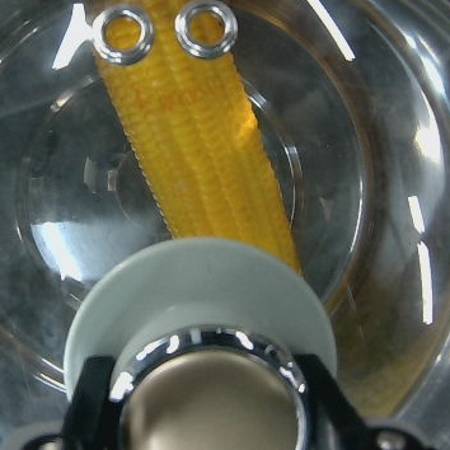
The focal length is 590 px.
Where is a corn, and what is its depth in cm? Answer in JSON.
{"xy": [183, 107], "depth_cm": 21.8}
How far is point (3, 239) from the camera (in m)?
0.27
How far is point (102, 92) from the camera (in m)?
0.27
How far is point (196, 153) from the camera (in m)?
0.22
